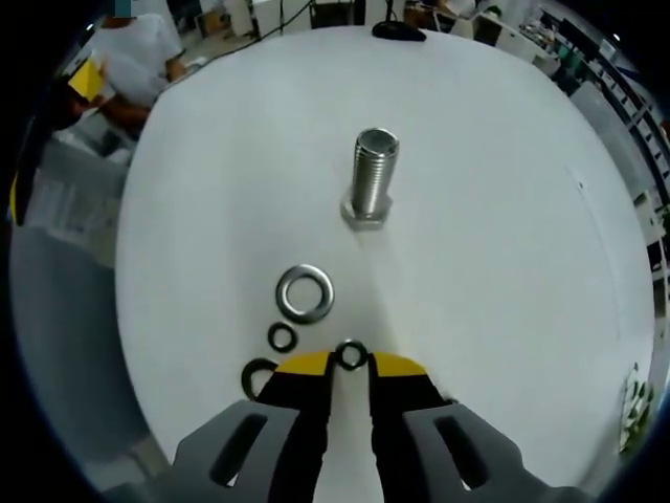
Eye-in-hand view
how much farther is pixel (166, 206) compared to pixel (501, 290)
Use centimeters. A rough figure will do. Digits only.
2
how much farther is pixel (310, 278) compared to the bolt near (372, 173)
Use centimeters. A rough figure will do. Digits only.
4
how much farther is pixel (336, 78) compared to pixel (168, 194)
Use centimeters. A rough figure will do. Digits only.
4
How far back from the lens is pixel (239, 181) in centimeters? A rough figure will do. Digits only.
15
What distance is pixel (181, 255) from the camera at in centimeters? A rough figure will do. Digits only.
14
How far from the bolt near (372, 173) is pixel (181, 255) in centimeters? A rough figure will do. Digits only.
15
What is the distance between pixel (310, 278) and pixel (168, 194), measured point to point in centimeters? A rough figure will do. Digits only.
16
